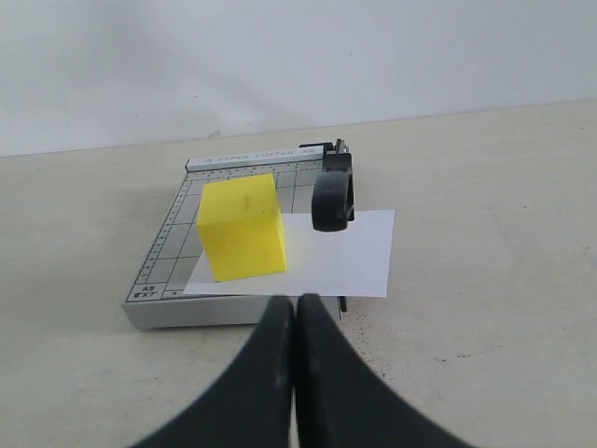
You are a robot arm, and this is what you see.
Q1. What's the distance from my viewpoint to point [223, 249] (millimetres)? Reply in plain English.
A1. Point [223, 249] is at a depth of 359 millimetres.

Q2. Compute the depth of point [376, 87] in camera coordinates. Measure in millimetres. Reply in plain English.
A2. The camera sees point [376, 87] at a depth of 621 millimetres.

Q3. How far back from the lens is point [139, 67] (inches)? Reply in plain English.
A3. From where the picture was taken, point [139, 67] is about 24.9 inches away.

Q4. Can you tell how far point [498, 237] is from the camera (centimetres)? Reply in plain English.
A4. Relative to the camera, point [498, 237] sits at a depth of 42.5 centimetres.

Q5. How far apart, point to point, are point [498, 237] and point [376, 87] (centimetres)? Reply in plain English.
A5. Point [498, 237] and point [376, 87] sit about 28.3 centimetres from each other.

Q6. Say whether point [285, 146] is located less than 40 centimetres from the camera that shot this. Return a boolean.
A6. False

